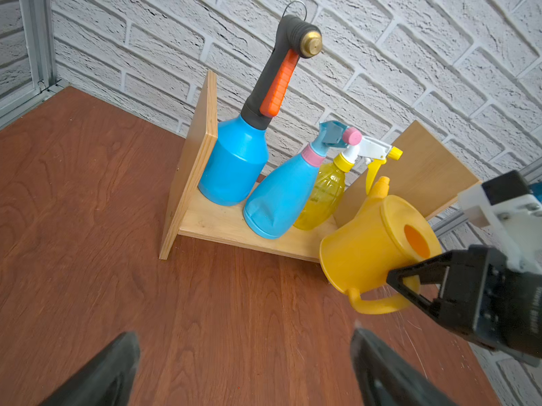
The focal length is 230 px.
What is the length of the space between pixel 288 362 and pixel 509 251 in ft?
0.962

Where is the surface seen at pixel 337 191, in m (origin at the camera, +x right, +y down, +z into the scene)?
(0.107, -0.017, 0.397)

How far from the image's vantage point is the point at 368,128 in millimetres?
614

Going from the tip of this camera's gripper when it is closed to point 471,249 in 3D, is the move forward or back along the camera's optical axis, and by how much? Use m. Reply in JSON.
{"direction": "forward", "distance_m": 0.118}

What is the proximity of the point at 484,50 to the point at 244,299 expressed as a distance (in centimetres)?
65.8

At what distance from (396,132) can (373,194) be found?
14.22 inches

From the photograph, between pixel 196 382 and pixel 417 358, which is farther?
pixel 417 358

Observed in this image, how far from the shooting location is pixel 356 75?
528 millimetres

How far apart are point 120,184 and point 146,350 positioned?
260 millimetres

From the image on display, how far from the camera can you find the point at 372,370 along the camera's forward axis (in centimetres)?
8.4

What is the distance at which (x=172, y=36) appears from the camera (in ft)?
1.487

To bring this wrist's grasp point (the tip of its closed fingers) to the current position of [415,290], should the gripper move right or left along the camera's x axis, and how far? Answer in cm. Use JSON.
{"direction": "right", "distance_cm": 16.6}

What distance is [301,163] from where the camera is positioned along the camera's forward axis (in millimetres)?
315

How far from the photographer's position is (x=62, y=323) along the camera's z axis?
232 millimetres

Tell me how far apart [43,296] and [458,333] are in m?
0.416

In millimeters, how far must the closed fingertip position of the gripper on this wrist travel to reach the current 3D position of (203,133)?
188

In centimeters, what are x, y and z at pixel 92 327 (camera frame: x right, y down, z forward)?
(-21.2, 13.9, 24.5)

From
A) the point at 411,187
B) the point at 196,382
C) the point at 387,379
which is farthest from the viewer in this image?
the point at 411,187

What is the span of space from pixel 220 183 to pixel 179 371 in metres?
0.236

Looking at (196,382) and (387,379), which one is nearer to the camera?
(387,379)

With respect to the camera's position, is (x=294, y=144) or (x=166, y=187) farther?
(x=294, y=144)

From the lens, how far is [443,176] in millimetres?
372

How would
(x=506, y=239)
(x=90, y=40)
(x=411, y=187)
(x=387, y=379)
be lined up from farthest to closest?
(x=90, y=40)
(x=411, y=187)
(x=506, y=239)
(x=387, y=379)

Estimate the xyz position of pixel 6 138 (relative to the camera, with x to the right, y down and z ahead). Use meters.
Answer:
(-0.422, -0.097, 0.321)

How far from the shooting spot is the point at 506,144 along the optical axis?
2.178ft

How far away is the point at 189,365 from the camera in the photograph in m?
0.276

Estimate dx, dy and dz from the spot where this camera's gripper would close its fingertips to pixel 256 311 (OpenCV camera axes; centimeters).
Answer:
(-1.6, 11.6, 28.0)
